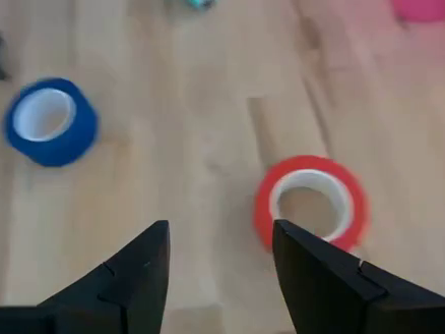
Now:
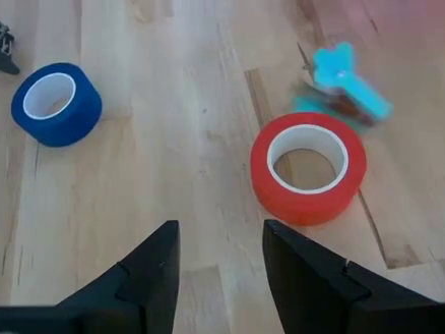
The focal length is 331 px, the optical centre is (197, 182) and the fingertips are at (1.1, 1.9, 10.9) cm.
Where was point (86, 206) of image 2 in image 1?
[81, 230]
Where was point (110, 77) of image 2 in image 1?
[107, 94]
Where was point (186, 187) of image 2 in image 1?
[185, 219]
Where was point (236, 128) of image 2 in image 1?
[237, 160]
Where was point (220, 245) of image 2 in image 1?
[221, 283]
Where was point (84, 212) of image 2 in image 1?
[81, 239]
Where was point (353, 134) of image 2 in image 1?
[356, 183]
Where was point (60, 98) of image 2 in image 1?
[54, 118]
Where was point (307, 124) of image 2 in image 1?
[313, 170]
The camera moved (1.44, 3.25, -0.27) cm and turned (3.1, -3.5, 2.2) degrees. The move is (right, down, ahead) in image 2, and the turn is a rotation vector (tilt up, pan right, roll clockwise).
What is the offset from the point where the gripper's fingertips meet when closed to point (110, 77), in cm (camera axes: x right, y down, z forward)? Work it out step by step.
Same point in image 1: (107, 94)
Lens distortion: small
With the camera's turn undone = (107, 94) rotated by (-3.1, 3.5, -2.2) degrees = (126, 117)
Disparity in y = 117 − 77 = 40 px
Pixels from centre = 117 − 182 = -65 px
Depth = (focal length × move down − pixels from centre × move ahead) / disparity = (331 × 3.25 − (-65) × (-0.27)) / 40 = (1075.75 − 17.55) / 40 = 1058.2 / 40 = 26.5 cm
Right of the camera = (x − centre x) × depth / focal length = (110 − 197) × 26.5 / 331 = -7.0 cm
Down from the camera = (y − centre y) × depth / focal length = (77 − 182) × 26.5 / 331 = -8.4 cm
From the fingertips = (right, down, depth) − fingertips = (-7.0, -8.4, 26.5) − (1.1, 1.9, 10.9) = (-8.1, -10.3, 15.6) cm
Is that point where the fingertips would close? no
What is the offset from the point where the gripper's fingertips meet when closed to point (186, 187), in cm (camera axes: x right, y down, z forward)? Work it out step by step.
Same point in image 1: (185, 219)
Lens distortion: small
With the camera's turn undone = (185, 219) rotated by (-3.1, 3.5, -2.2) degrees = (207, 237)
Disparity in y = 237 − 187 = 50 px
Pixels from centre = 237 − 182 = 55 px
Depth = (focal length × move down − pixels from centre × move ahead) / disparity = (331 × 3.25 − 55 × (-0.27)) / 50 = (1075.75 − (-14.85)) / 50 = 1090.6 / 50 = 21.8 cm
Right of the camera = (x − centre x) × depth / focal length = (186 − 197) × 21.8 / 331 = -0.7 cm
Down from the camera = (y − centre y) × depth / focal length = (187 − 182) × 21.8 / 331 = 0.3 cm
From the fingertips = (right, down, depth) − fingertips = (-0.7, 0.3, 21.8) − (1.1, 1.9, 10.9) = (-1.8, -1.6, 10.9) cm
Is that point where the fingertips would close? no
